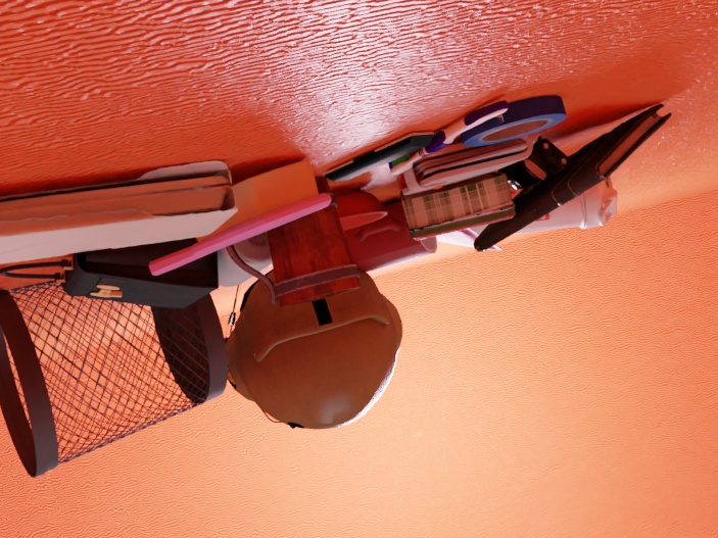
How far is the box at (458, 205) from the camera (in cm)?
104.5
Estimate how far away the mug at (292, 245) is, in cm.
90.3
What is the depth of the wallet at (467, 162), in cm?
90.8
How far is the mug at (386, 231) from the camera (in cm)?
121.1
